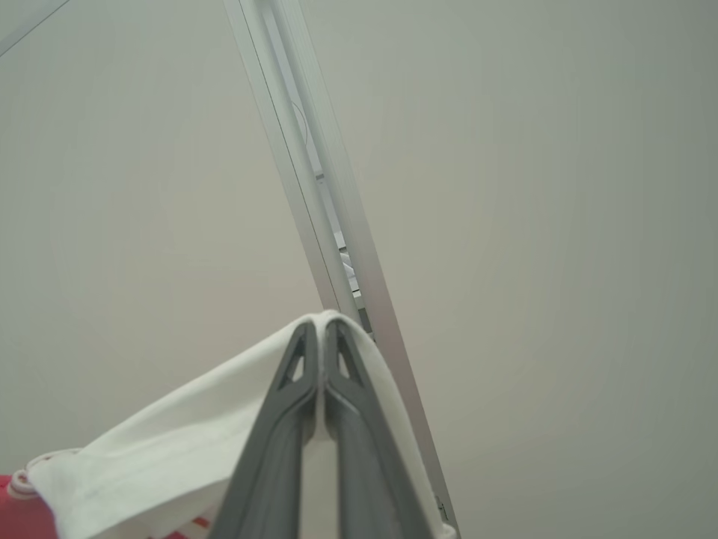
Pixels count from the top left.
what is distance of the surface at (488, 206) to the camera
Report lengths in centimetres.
40.4
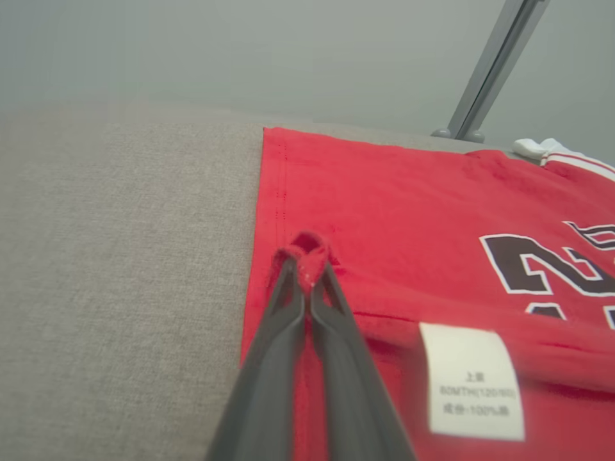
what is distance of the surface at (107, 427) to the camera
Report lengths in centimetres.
11.5
